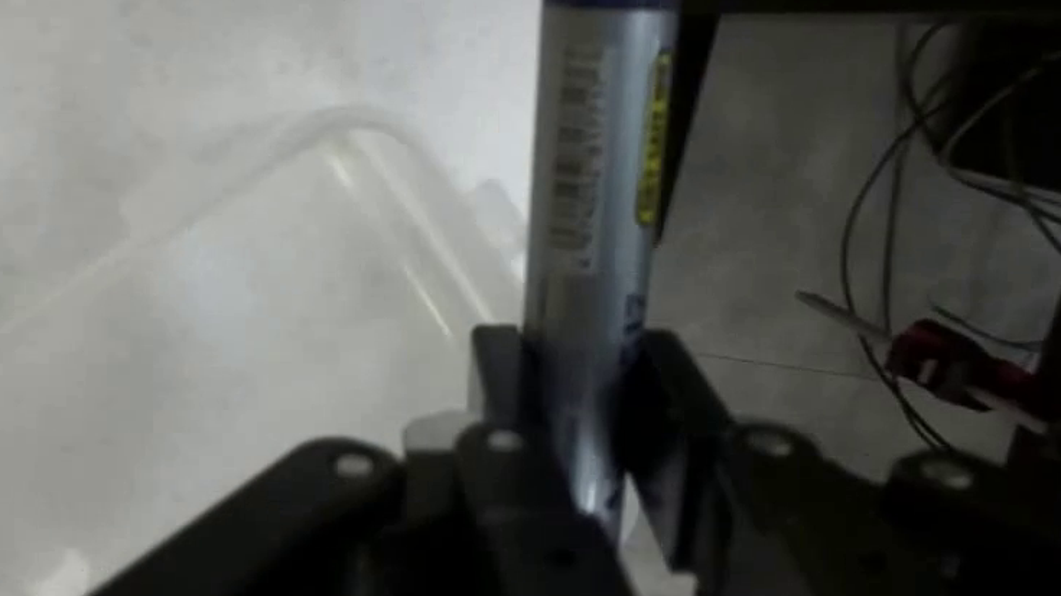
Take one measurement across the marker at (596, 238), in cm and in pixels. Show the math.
True size ≈ 1.7 cm
Edges: (529, 232), (651, 243)
Size in the image = √((651 - 529)² + (243 - 232)²) = 122 px
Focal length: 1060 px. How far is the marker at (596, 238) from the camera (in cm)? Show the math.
Distance from the camera = focal length · true size / size in the image = 1060 · 1.7 / 122 = 14.8 cm
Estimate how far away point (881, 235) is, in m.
1.33
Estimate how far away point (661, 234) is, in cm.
126.9
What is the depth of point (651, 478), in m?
0.15
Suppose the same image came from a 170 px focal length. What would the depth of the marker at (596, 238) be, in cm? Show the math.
Distance from the camera = focal length · true size / size in the image = 170 · 1.7 / 122 = 2.4 cm
